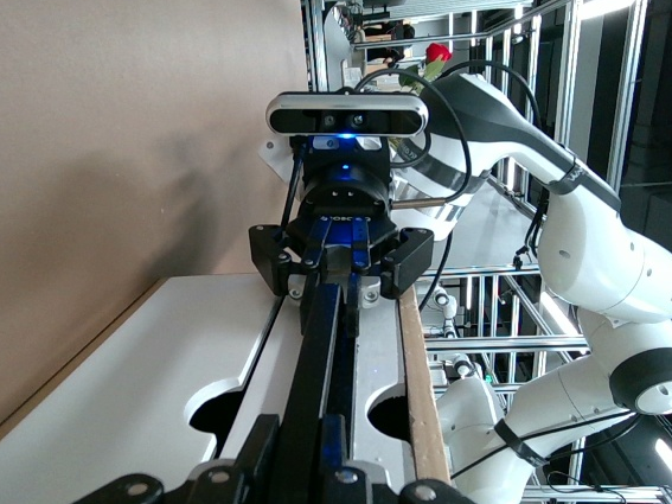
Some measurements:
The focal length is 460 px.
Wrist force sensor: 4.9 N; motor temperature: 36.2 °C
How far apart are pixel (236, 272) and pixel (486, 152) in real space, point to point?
About 33.1 cm
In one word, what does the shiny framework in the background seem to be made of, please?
Metal
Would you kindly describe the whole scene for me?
A white and grey robot arm reaches in from the right, with a black gripper and a camera mounted at its end. Below the gripper are white panels with rounded cutouts and a light brown edge, next to a plain beige surface on the left. A shiny frame, bright lights and a red flower can be seen in the background.
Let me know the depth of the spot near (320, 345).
About 18.5 cm
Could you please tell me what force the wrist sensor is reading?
The wrist force sensor is reading 4.9 N.
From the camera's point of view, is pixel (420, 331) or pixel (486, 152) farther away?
Pixel (486, 152)
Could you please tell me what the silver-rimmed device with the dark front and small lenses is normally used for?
It looks like a camera, which is normally used to capture images of what is in front of it.
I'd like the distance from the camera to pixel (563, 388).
About 67.8 cm
